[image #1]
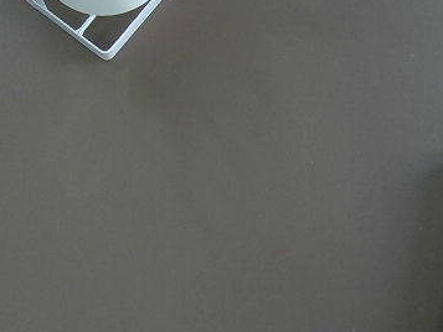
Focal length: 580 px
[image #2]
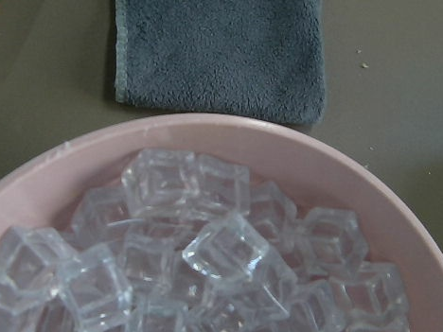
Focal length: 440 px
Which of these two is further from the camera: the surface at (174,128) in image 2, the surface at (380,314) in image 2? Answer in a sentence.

I think the surface at (380,314) in image 2.

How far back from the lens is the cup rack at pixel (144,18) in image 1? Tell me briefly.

Somewhere near 0.412 m.

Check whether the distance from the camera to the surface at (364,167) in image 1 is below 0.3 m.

no

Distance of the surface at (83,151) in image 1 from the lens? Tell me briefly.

Estimated at 0.396 m.

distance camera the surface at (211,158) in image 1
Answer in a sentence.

It's about 0.402 m away.

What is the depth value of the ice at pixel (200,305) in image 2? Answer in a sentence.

It's about 0.174 m away.

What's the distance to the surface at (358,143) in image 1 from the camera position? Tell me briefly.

Depth: 0.413 m.

